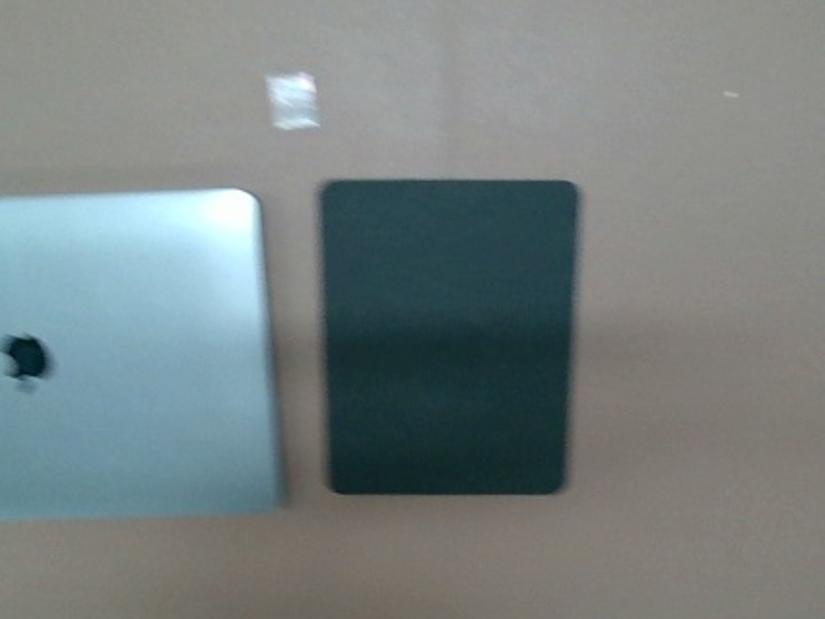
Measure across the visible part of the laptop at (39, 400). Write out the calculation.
True span ~ 21.5 cm
Endpoints: (33, 197), (43, 517)
Span in pixels = sqrt((43 - 33)**2 + (517 - 197)**2) = 320 px
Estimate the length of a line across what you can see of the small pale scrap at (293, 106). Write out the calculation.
True span ~ 3.1 cm
Endpoints: (290, 74), (296, 128)
Span in pixels = sqrt((296 - 290)**2 + (128 - 74)**2) = 54 px
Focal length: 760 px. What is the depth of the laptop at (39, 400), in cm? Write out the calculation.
Distance = focal length * true span / span in pixels = 760 * 21.5 / 320 = 51.1 cm
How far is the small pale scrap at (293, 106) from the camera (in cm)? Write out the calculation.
Distance = focal length * true span / span in pixels = 760 * 3.1 / 54 = 43.6 cm
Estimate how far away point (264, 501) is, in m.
0.511
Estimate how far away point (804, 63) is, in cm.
44.8
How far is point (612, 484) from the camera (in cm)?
51.6
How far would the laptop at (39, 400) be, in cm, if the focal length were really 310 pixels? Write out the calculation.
Distance = focal length * true span / span in pixels = 310 * 21.5 / 320 = 20.8 cm
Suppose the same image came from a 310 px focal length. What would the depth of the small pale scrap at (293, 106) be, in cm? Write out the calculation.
Distance = focal length * true span / span in pixels = 310 * 3.1 / 54 = 17.8 cm
